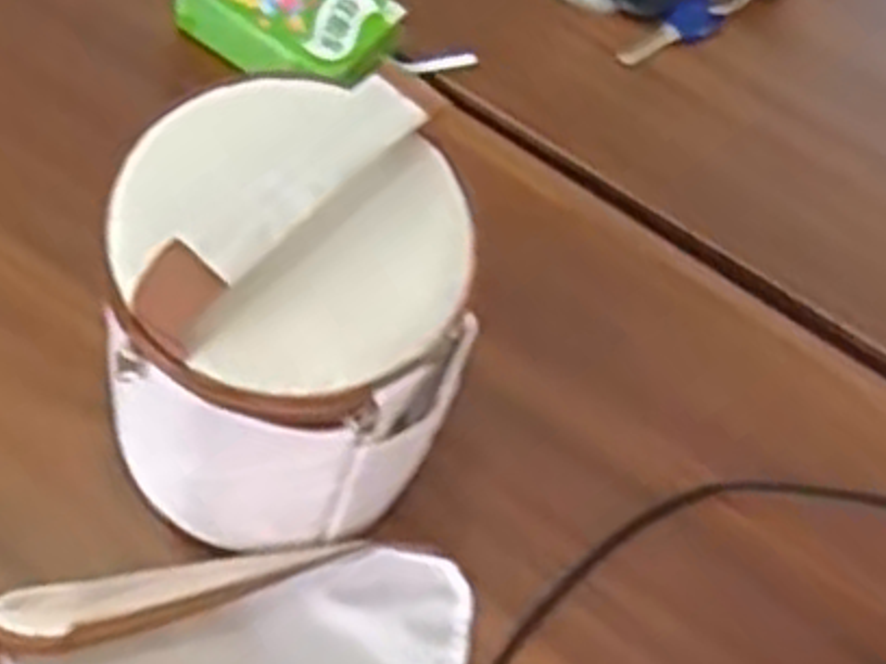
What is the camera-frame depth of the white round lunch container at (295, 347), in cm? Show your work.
Edges: (289, 78), (289, 544)
Real size across the view ≈ 18.7 cm
Size in the image = 544 - 78 = 466 px
Focal length ≈ 1330 px
Distance = focal length * real size / size in the image = 1330 * 18.7 / 466 = 53.4 cm
